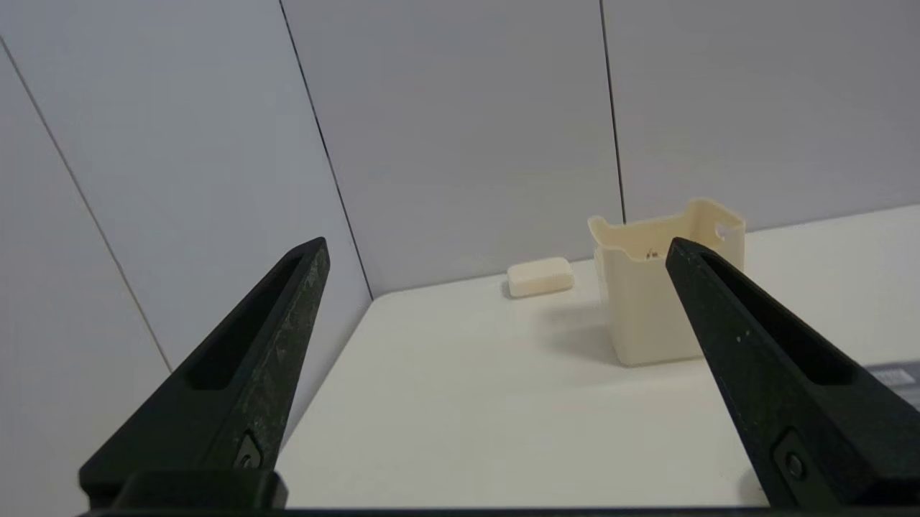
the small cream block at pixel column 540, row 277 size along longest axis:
8.8 centimetres.
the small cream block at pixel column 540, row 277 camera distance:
62.2 centimetres.
